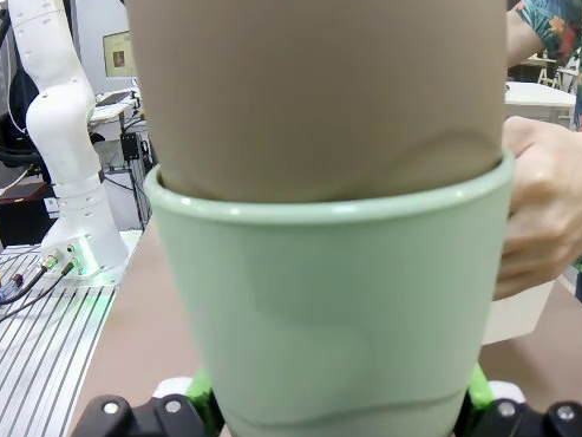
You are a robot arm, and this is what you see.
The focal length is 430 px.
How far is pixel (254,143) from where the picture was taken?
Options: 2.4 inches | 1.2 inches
2.4 inches
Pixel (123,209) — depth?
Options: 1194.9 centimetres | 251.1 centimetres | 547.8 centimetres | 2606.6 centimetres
251.1 centimetres
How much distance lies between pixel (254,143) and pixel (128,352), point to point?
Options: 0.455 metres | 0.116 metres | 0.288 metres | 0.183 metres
0.455 metres
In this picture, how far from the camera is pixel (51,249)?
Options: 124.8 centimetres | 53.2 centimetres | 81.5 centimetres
81.5 centimetres
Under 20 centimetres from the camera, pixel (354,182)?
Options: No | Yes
Yes
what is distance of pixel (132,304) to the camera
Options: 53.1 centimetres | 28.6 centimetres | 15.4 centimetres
53.1 centimetres
